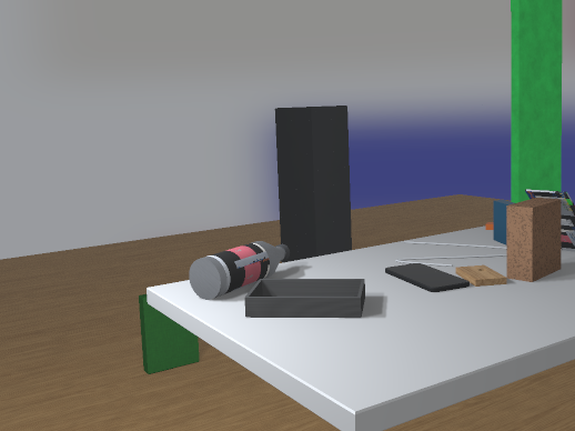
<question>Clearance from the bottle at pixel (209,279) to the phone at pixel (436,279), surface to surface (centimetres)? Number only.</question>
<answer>17</answer>
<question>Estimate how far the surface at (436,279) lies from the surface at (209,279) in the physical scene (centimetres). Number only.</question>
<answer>37</answer>
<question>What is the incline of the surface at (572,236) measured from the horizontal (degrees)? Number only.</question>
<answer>41</answer>
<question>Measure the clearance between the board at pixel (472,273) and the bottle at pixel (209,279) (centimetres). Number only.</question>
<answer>30</answer>
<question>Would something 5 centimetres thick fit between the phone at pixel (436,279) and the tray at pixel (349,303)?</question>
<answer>Yes.</answer>
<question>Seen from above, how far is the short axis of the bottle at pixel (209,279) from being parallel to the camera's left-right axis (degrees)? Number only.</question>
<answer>36</answer>
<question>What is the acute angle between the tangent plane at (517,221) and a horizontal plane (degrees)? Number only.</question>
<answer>90</answer>
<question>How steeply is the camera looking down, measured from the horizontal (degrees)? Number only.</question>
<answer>9</answer>
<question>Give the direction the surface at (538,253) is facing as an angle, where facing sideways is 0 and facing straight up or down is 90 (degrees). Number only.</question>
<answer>0</answer>
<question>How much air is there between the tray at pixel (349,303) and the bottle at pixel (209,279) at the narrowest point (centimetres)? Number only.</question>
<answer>4</answer>
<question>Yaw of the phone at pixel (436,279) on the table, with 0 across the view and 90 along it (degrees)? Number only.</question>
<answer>69</answer>
